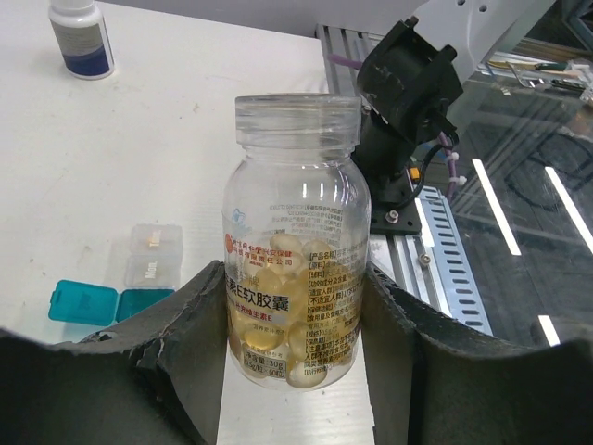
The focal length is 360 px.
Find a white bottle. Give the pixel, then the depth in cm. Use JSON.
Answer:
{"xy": [81, 37], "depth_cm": 37.5}

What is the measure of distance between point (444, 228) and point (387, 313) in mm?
328

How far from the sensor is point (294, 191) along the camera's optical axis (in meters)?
0.103

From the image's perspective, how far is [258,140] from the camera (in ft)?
0.334

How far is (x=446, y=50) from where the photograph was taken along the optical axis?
11.08 inches

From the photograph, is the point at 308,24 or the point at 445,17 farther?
the point at 308,24

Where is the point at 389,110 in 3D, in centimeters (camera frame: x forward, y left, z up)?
(31.4, -8.0, 10.0)

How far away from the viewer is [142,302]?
26.2 cm

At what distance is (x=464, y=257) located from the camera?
37.9 centimetres

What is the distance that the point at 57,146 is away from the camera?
13.86 inches

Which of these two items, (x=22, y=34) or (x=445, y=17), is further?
(x=22, y=34)

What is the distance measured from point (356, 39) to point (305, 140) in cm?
58.3

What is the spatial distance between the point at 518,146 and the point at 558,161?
0.199 feet

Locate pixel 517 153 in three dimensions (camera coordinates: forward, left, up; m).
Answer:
(0.504, -0.309, 0.102)

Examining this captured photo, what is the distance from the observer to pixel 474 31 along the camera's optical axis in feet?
0.920

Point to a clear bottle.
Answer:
[296, 250]

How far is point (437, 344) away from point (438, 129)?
11.15 inches

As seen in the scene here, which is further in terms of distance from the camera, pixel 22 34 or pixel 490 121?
pixel 490 121

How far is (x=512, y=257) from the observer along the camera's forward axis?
1.287 ft
